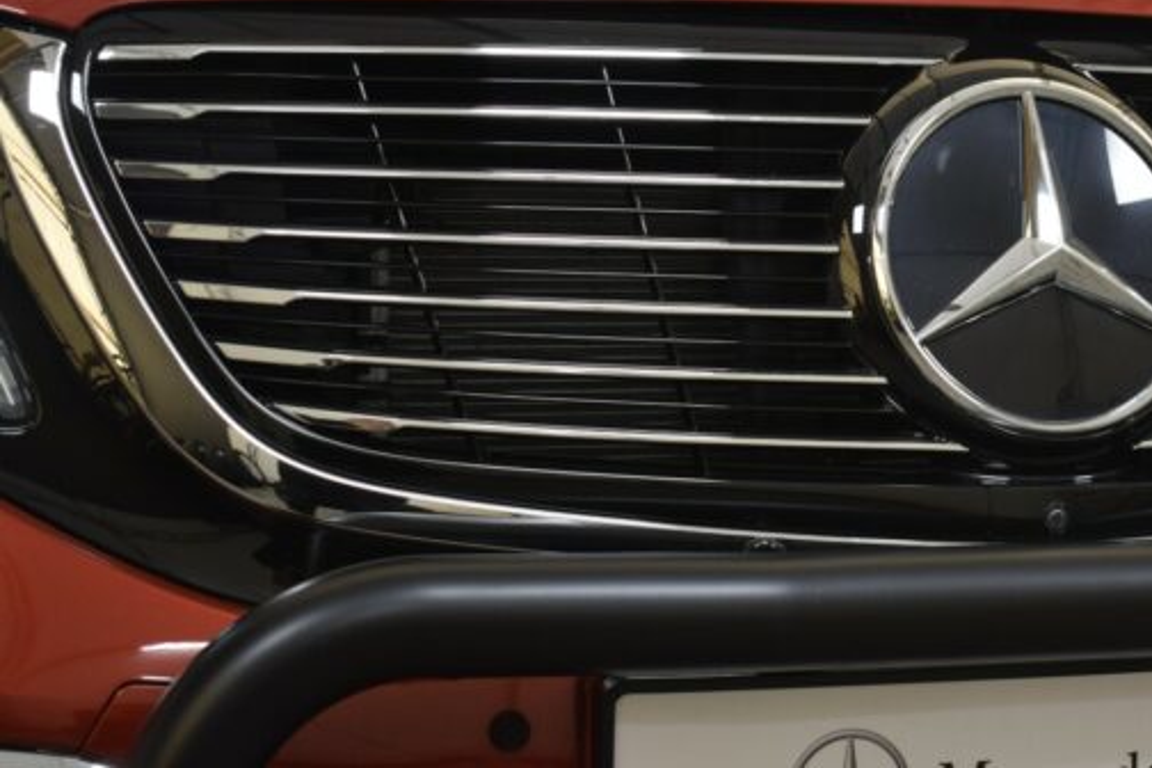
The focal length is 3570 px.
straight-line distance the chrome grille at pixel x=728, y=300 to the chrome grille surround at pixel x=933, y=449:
0.15 m.
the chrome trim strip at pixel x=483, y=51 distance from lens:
2.07 m.
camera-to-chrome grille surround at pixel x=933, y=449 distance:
2.13 m.
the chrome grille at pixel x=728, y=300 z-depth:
2.12 m.
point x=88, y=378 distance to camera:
1.99 m.
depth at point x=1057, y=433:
2.11 m.
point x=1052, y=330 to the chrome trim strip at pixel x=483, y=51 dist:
0.37 m.
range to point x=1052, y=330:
2.10 m.
